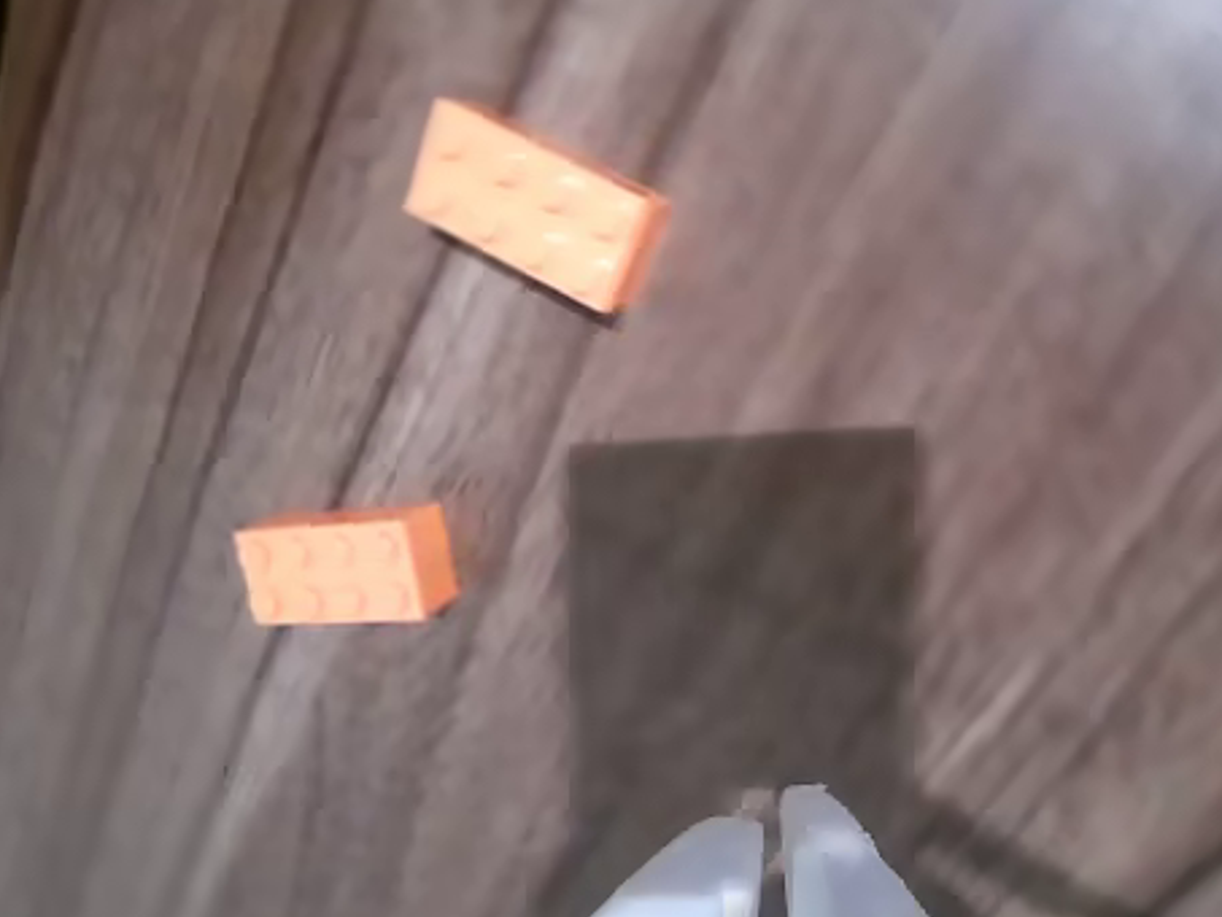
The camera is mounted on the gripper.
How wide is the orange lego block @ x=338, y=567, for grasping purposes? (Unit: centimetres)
approx. 1.8 cm
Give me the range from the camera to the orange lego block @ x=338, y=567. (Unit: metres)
approx. 0.156 m
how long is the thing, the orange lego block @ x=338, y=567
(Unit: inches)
approx. 1.5 in
